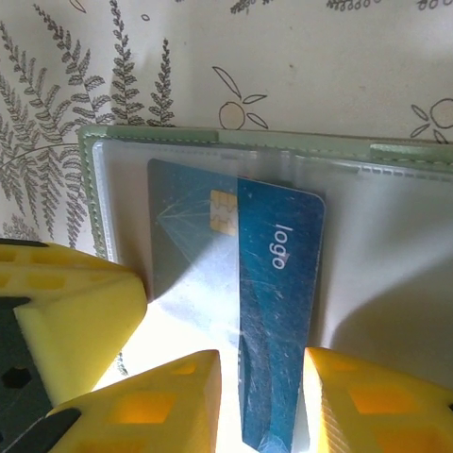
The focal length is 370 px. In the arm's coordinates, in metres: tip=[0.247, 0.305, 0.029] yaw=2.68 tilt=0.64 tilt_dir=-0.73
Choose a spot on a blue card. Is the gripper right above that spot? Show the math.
Blue card: pixel (279, 255)
Spot straight below the gripper: (284, 346)
Gap right in the image ≈ -0.001 m
Gap up in the image ≈ 0.026 m
Image right, in the arm's axes = (cos(yaw), sin(yaw)) = (cos(2.68), sin(2.68)) = (-0.895, 0.445)
Image up, in the arm's axes = (-sin(yaw), cos(yaw)) = (-0.445, -0.895)
Move = gap right * image right + gap up * image up = -0.001 * (-0.895, 0.445) + 0.026 * (-0.445, -0.895) = (-0.011, -0.024) m
Goal = tip + move = (0.247, 0.305) + (-0.011, -0.024) = (0.236, 0.281) m
Distance to move = sqrt((-0.011)^2 + (-0.024)^2) = 0.026 m
Lined up (within 0.02 m)? 0.026 >= 0.02, so no
